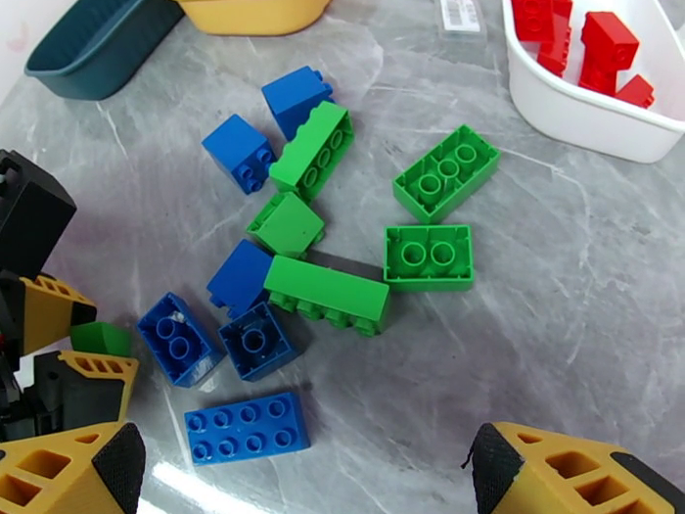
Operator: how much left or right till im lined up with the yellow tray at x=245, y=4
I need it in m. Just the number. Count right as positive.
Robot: -0.051
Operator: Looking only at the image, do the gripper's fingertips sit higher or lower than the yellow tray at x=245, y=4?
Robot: lower
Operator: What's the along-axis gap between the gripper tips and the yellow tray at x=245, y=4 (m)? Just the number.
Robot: 0.302
